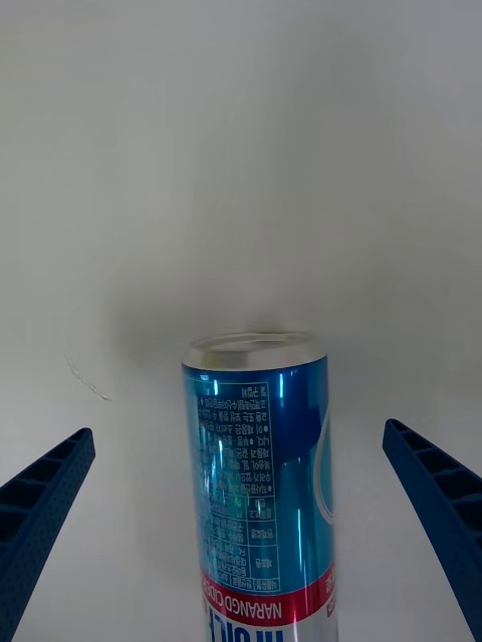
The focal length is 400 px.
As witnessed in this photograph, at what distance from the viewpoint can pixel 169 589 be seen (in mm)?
196

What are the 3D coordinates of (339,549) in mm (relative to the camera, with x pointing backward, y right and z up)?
(-173, 46, -100)

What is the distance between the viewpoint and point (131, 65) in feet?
0.559

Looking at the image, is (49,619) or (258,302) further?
(49,619)

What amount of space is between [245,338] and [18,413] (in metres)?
0.130

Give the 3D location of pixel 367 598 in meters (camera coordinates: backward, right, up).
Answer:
(-0.172, 0.058, -0.122)

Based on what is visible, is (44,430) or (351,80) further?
(44,430)

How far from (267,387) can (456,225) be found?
0.319ft

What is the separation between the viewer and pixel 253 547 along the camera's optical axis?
125mm

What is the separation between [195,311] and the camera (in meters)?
0.176

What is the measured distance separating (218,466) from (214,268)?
0.084 meters

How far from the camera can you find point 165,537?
0.193 meters

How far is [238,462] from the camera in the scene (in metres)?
0.123

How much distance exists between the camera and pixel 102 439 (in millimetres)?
195

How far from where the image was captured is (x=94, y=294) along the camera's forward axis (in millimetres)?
187

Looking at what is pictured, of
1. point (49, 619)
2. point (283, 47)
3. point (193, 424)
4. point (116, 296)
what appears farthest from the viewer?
point (49, 619)

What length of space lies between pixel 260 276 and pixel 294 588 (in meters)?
0.114
